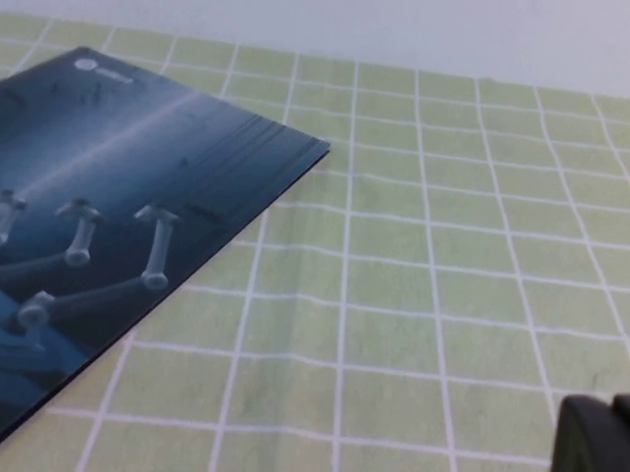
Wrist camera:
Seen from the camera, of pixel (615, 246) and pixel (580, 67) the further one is pixel (580, 67).
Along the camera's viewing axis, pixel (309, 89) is 51.6 cm out.
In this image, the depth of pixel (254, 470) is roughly 26.3 cm.
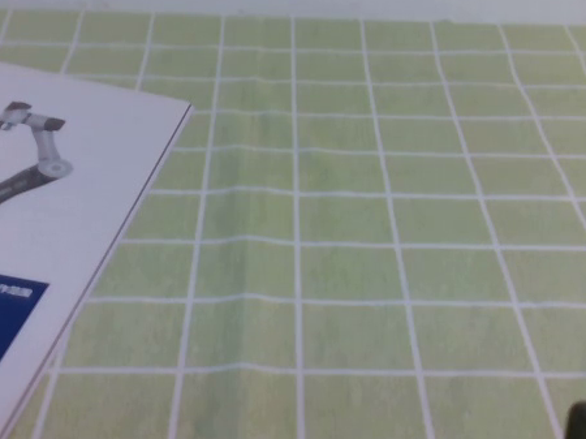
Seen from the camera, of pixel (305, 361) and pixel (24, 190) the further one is pixel (24, 190).
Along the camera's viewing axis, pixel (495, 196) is 40.7 cm out.
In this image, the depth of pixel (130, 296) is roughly 34.1 cm.
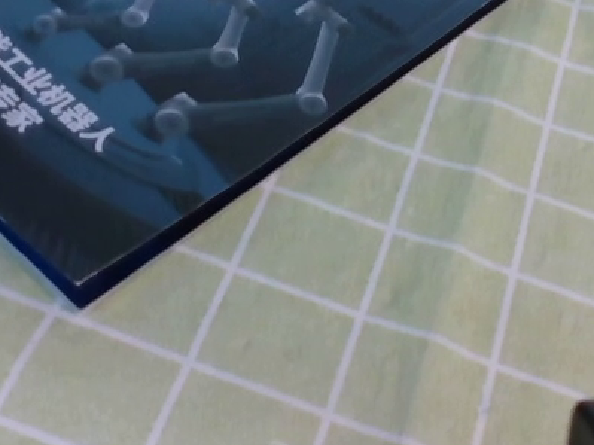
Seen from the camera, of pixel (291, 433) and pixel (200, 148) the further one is pixel (200, 148).
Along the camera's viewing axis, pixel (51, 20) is 36.0 cm out.
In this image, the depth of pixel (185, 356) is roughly 29.1 cm.
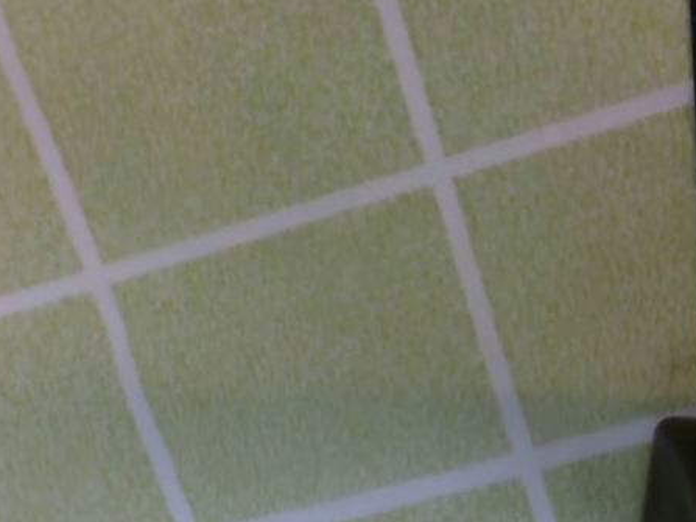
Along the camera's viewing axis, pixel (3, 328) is 14.8 cm out.
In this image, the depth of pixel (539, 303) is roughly 13.6 cm.
